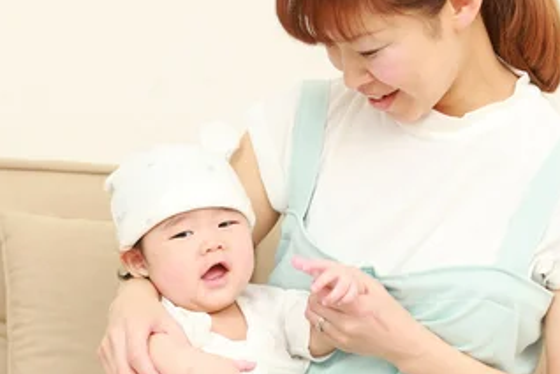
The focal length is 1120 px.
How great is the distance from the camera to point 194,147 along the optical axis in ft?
5.18

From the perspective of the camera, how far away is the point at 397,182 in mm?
1561

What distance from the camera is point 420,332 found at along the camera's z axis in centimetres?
140

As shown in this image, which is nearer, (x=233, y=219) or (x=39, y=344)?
(x=233, y=219)

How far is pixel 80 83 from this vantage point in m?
2.16

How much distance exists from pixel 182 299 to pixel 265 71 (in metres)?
0.80

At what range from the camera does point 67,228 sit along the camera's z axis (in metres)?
1.91

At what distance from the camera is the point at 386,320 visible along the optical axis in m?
1.38

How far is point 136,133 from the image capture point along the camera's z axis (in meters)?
2.18

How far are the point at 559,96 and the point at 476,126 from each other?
744 mm

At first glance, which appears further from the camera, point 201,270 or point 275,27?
point 275,27

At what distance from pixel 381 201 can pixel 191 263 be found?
0.93 feet

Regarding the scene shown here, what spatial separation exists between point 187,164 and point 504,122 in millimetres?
427

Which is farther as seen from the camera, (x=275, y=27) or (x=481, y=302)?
(x=275, y=27)

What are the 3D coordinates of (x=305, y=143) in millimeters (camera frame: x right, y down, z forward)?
(37, -62, 1649)

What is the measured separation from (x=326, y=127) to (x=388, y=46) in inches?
11.1

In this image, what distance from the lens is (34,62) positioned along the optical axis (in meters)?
2.15

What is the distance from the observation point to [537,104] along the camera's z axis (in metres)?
1.56

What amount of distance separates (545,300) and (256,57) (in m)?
0.90

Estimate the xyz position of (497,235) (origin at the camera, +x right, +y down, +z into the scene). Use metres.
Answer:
(0.28, 0.06, 1.49)

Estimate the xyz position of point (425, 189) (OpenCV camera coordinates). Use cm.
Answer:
(19, 0, 154)
